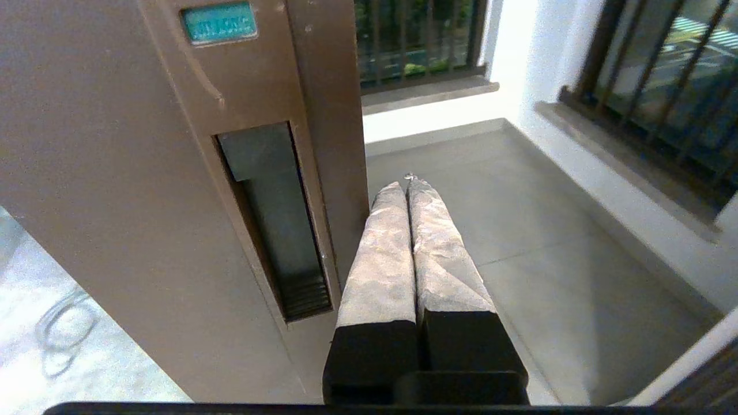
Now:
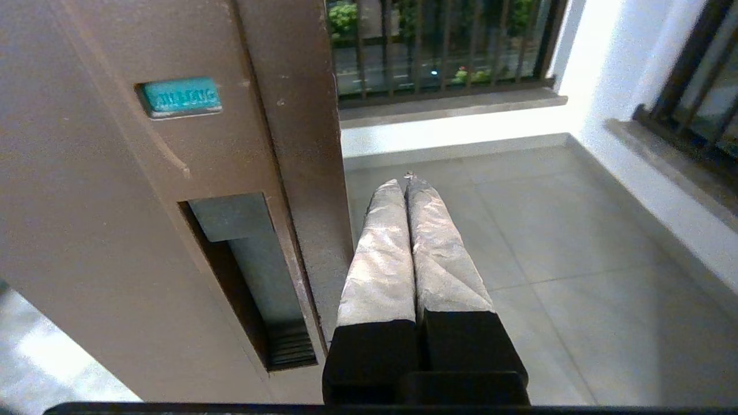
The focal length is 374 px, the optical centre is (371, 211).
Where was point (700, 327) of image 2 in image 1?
[630, 290]
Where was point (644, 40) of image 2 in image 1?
[561, 25]
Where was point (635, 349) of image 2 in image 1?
[575, 318]
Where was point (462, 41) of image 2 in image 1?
[394, 34]
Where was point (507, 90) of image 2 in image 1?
[441, 80]
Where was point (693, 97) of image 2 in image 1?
[607, 75]
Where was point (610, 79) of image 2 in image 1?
[536, 63]
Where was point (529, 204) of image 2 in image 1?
[471, 189]
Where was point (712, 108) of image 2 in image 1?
[623, 86]
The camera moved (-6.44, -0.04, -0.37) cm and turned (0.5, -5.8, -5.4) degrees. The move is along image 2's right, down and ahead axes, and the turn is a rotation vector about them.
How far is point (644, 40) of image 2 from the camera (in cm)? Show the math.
Match in image 1: (561, 25)
Lens distortion: small
Corrected for the turn = (561, 25) rotated by (-0.5, 5.8, 5.4) degrees = (628, 39)
Shift in x = 628 - 644 = -16 px
Pixels from centre = 628 - 371 = 257 px
Depth = (focal length * move right - pixels from centre * move ahead) / shift = (374 * (-6.44) - 257 * (-0.37)) / (-16) = (-2408.56 - (-95.09)) / (-16) = -2313.47 / (-16) = 144.6 cm
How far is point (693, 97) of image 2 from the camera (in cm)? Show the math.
Match in image 1: (607, 75)
Lens distortion: small
Corrected for the turn = (607, 75) rotated by (-0.5, 5.8, 5.4) degrees = (676, 95)
Shift in x = 676 - 693 = -17 px
Pixels from centre = 676 - 371 = 305 px
Depth = (focal length * move right - pixels from centre * move ahead) / shift = (374 * (-6.44) - 305 * (-0.37)) / (-17) = (-2408.56 - (-112.85)) / (-17) = -2295.71 / (-17) = 135.0 cm
